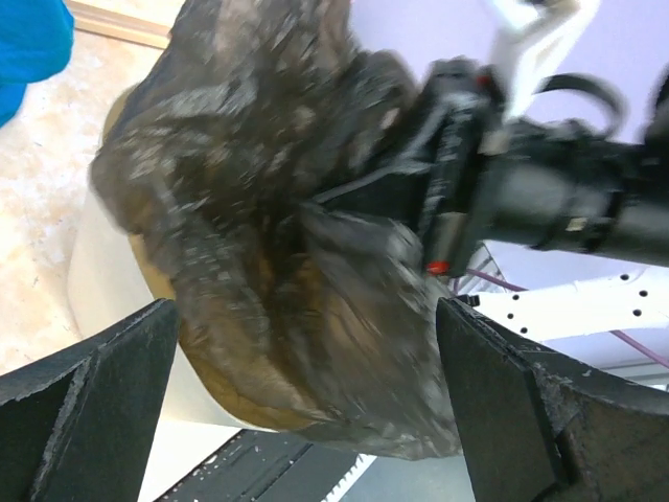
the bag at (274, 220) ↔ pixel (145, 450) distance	0.137 m
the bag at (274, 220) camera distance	0.235 m
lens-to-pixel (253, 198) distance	0.223 m
